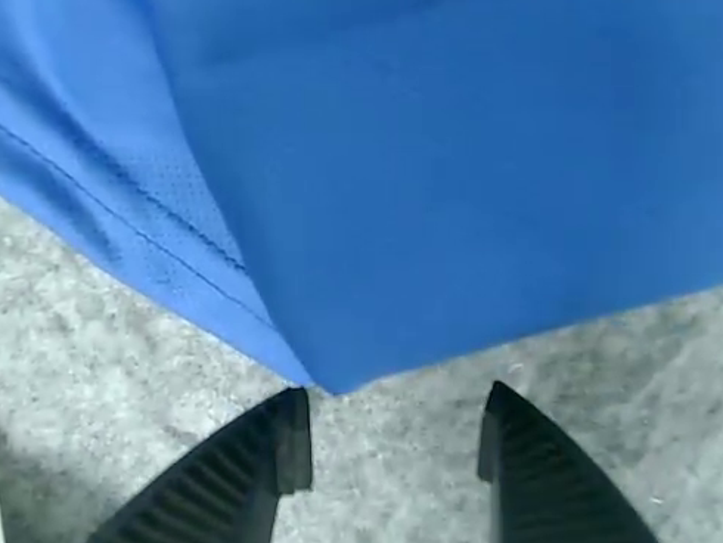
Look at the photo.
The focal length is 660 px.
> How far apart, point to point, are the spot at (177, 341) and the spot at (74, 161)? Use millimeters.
I get 47 millimeters.
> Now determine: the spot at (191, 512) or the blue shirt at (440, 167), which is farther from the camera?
The blue shirt at (440, 167) is the more distant one.
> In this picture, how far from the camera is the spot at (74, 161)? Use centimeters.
Approximately 13.4 centimeters.
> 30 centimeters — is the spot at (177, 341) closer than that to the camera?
Yes.
